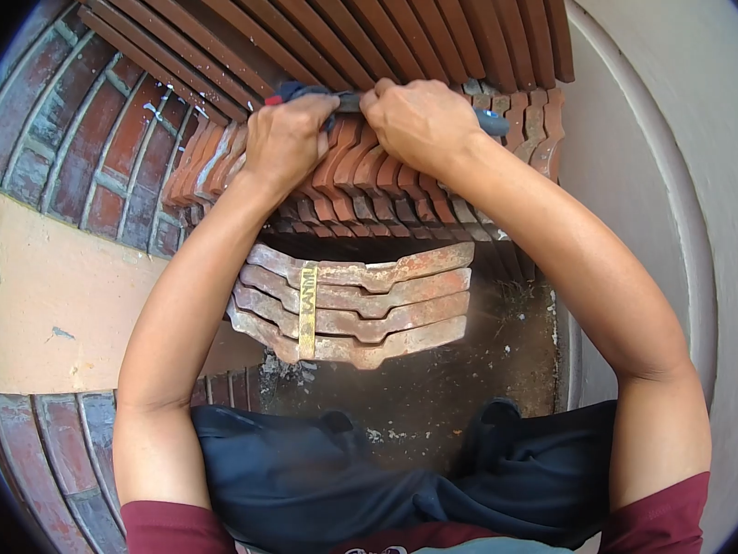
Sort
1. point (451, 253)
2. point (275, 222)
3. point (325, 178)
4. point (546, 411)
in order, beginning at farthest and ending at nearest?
point (546, 411) > point (275, 222) > point (325, 178) > point (451, 253)

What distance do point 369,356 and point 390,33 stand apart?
0.998ft

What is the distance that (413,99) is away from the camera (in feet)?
0.666

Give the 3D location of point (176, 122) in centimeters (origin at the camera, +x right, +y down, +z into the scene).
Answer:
(-30.0, -23.2, 31.2)

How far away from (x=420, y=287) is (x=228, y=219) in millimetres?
181

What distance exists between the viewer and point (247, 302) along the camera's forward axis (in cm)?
26.5

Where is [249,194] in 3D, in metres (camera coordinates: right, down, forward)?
(-0.111, -0.074, 0.237)

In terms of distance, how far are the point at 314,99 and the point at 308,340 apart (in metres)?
0.232

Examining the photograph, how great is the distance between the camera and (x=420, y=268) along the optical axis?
252 mm

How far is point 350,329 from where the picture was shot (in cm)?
25.0

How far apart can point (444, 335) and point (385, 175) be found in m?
0.175

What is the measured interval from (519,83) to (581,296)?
0.817ft

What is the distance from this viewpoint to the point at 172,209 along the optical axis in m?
0.335

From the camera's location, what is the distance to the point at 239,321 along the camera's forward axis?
26.2cm

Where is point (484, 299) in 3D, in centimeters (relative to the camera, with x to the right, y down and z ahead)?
(23.0, 4.6, 53.2)

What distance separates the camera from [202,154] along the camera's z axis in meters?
0.309

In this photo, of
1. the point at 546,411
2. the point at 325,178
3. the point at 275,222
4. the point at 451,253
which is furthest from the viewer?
the point at 546,411

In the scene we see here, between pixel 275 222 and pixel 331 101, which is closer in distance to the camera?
pixel 331 101

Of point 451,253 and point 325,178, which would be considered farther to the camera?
point 325,178

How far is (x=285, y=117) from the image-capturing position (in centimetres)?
21.5

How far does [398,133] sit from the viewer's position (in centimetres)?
21.6

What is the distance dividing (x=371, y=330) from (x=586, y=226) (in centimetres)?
19.3
